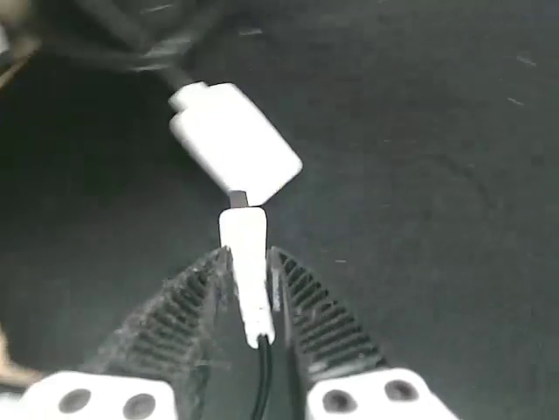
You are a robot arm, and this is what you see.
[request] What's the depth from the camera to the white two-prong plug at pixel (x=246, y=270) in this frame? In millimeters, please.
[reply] 124 mm
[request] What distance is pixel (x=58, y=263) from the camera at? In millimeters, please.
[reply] 171 mm
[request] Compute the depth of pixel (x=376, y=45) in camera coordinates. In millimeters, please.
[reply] 204 mm
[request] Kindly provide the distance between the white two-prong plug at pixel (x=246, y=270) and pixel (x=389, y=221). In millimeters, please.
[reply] 112 mm
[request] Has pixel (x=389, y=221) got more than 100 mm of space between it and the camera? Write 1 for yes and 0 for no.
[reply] 1
